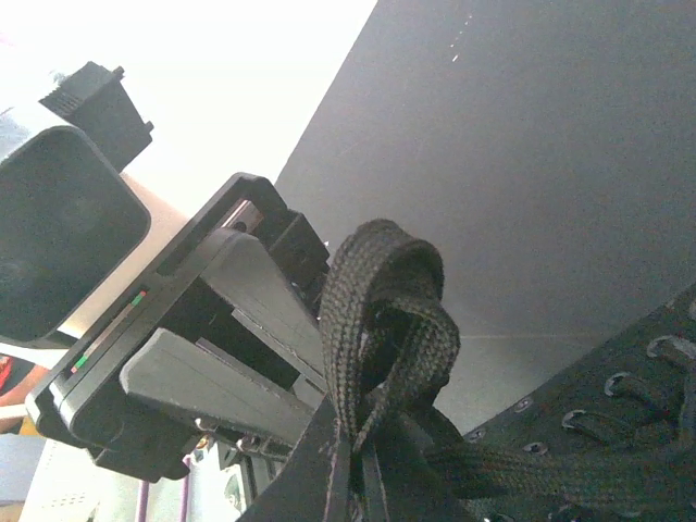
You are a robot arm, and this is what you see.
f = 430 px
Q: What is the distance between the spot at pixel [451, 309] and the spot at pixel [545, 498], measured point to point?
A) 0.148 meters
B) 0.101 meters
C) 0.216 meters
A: A)
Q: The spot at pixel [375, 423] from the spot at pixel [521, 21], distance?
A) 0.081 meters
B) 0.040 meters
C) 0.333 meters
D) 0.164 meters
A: C)
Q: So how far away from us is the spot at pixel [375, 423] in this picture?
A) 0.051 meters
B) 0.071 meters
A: B)
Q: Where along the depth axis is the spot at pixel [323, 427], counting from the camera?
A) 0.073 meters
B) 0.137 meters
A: A)
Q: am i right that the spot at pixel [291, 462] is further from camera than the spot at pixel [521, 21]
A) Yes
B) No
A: B)
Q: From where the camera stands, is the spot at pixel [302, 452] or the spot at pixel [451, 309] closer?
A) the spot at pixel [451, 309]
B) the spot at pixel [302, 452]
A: B)
